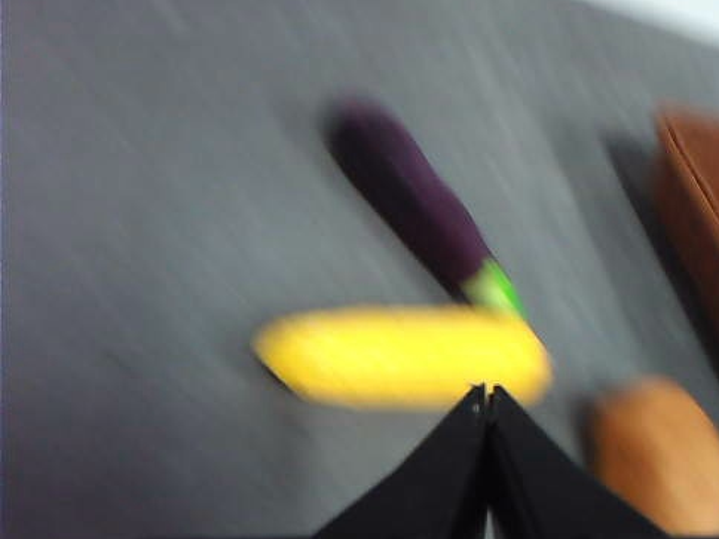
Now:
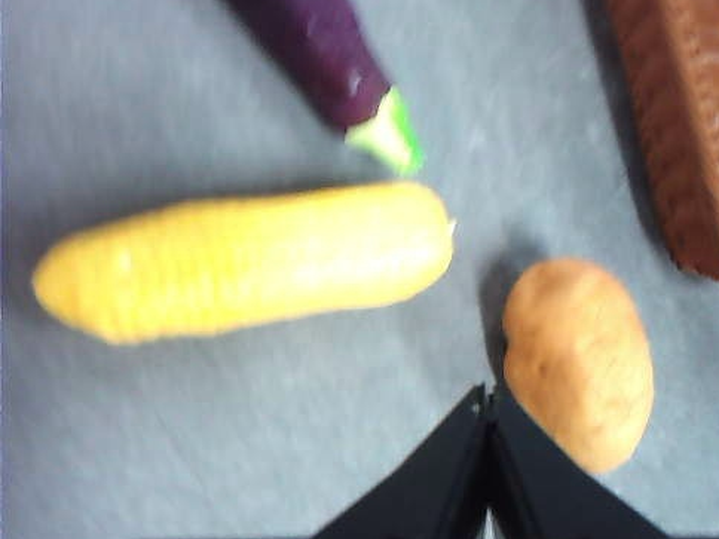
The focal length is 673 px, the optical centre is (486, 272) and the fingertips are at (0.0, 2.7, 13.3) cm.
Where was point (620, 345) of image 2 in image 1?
[698, 441]
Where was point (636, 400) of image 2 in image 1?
out of view
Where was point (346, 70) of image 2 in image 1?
[459, 244]
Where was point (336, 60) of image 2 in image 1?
[452, 238]
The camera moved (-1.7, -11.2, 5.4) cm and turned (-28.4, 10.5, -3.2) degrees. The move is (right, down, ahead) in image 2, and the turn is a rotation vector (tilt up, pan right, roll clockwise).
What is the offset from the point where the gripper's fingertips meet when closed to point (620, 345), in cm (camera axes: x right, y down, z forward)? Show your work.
In image 1: (698, 441)
Lens distortion: small
With the camera's turn undone = (698, 441) rotated by (28.4, -10.5, 3.2) degrees = (566, 108)
Shift in y = 108 - 345 = -237 px
Pixels from centre = 108 - 272 = -164 px
Depth = (focal length · move down - pixels from centre · move ahead) / shift = (673 · (-11.2) - (-164) · 5.4) / (-237) = (-7537.6 - (-885.6)) / (-237) = -6652 / (-237) = 28.1 cm
Right of the camera = (x - centre x) · depth / focal length = (620 - 486) · 28.1 / 673 = 5.6 cm
Down from the camera = (y - centre y) · depth / focal length = (345 - 272) · 28.1 / 673 = 3.0 cm
From the fingertips = (right, down, depth) - fingertips = (5.6, 3.0, 28.1) - (0.0, 2.7, 13.3) = (5.6, 0.3, 14.8) cm
Would closing now pinch that exact spot? no
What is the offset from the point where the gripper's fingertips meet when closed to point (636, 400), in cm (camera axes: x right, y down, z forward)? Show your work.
In image 1: out of view, so can't triangulate
Depth by eye ≈ 28.0 cm
Right of the camera = (x - centre x) · depth / focal length = (636 - 486) · 28.0 / 673 = 6.2 cm
Down from the camera = (y - centre y) · depth / focal length = (400 - 272) · 28.0 / 673 = 5.3 cm
From the fingertips = (right, down, depth) - fingertips = (6.2, 5.3, 28.0) - (0.0, 2.7, 13.3) = (6.2, 2.6, 14.7) cm
Would closing now pinch that exact spot? no
